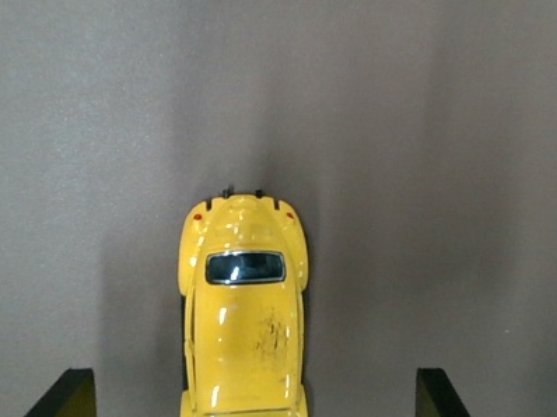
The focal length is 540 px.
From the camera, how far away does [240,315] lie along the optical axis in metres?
0.17

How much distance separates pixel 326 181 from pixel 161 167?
0.06m

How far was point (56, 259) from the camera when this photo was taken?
200mm

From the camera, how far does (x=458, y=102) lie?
20.8 centimetres

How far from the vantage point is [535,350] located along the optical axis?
22.9 centimetres

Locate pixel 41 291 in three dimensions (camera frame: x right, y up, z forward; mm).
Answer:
(-86, -30, 201)

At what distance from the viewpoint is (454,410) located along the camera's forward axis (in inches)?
4.97

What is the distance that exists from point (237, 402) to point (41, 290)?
0.279ft

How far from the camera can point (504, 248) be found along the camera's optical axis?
220mm

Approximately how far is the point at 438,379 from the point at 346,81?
0.364ft

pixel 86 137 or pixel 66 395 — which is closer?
pixel 66 395

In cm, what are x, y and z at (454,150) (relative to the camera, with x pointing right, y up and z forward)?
(6.9, 2.3, 21.1)

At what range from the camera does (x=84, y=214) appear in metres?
0.20

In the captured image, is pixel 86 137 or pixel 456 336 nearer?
pixel 86 137

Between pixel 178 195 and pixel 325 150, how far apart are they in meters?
0.06

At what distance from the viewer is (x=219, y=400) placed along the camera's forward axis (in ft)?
0.56

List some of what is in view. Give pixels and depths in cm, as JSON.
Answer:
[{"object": "yellow beetle car", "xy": [241, 358], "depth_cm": 17.0}]

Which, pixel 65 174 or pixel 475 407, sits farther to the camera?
pixel 475 407
